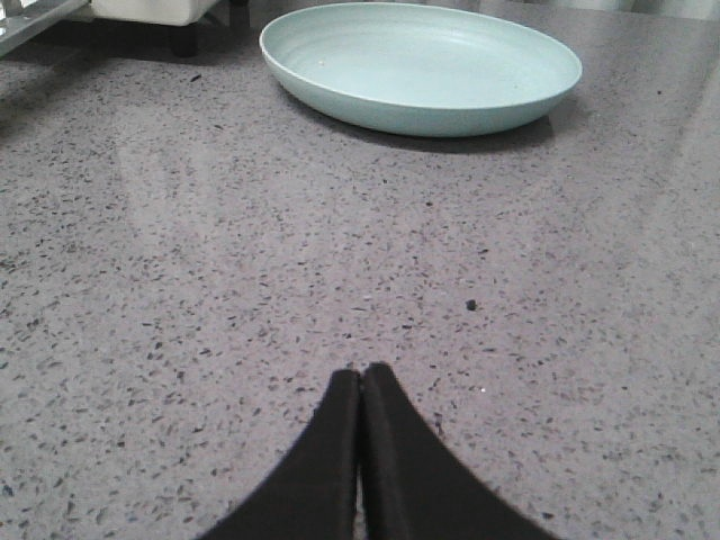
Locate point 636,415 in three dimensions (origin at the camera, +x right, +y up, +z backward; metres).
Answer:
(0.082, -0.047, -0.167)

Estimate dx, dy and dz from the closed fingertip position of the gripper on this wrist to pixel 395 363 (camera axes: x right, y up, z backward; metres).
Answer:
(0.009, -0.002, -0.060)

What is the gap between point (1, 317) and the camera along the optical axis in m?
0.180

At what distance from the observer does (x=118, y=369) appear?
0.167 m

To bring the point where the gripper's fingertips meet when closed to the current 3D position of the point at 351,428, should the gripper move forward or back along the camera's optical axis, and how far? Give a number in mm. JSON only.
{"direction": "back", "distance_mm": 30}

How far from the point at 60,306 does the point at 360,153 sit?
0.532 feet

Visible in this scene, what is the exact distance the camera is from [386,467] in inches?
3.01

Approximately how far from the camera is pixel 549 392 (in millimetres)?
172

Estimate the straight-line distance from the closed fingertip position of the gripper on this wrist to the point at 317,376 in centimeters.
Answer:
5.6

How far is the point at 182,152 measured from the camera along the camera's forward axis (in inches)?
10.92

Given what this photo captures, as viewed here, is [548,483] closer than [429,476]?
No

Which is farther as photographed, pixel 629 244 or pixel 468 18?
pixel 468 18

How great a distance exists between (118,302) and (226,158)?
0.359 feet

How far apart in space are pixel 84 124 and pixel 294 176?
0.396ft

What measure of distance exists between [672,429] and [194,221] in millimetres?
188

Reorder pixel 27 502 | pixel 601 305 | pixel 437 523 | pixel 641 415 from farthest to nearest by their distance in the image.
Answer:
pixel 601 305, pixel 641 415, pixel 27 502, pixel 437 523

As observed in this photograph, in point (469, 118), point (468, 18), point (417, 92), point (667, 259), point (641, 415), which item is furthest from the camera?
point (468, 18)

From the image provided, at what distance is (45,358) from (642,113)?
0.362 metres

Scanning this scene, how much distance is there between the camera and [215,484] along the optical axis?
0.460ft

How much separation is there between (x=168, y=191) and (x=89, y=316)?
0.266 feet

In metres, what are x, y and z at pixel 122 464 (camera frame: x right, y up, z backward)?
(-0.062, -0.053, -0.143)

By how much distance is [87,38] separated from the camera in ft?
1.295

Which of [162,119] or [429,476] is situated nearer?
[429,476]

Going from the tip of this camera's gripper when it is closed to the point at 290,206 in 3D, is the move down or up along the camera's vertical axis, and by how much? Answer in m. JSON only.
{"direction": "up", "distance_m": 0.055}

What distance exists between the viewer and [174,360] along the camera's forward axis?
0.563ft

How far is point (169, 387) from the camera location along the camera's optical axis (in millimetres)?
163

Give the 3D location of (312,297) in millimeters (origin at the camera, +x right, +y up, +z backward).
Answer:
(-19, -14, -199)
